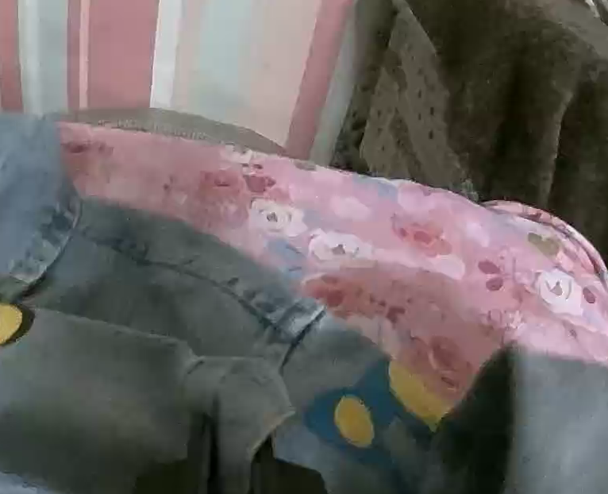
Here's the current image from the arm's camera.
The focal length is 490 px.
Find the depth of the surface at 244,393.
0.118 metres

What's the as-the-crow-flies distance from the surface at 479,39 to the surface at 349,398?
0.339 metres

Depth to the surface at 232,375, please.
0.124 metres

Any idea how far the surface at 300,137 is from the surface at 601,207?
0.586 metres

i need the depth for the surface at 601,207
0.336 metres

Along the viewing direction, how far away is the surface at 371,205?
0.314 metres

Distance of the surface at 300,137 from the lens?
0.847 metres

Need depth of the surface at 349,398 from the camera.
0.168 metres

